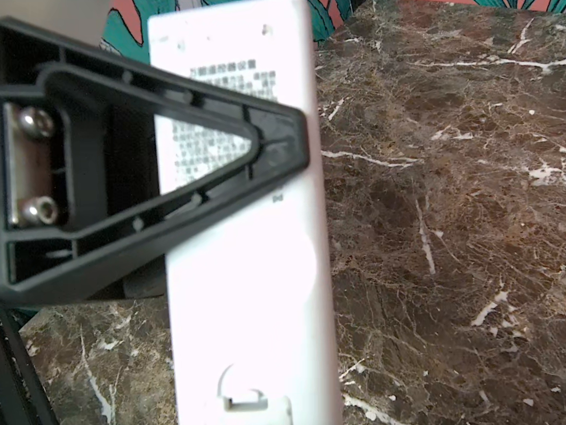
closer one (pixel <256, 226>, pixel <563, 250>): Pixel <256, 226>.
depth reading for pixel <82, 332>: 43cm.
pixel <102, 377> camera depth: 38cm.
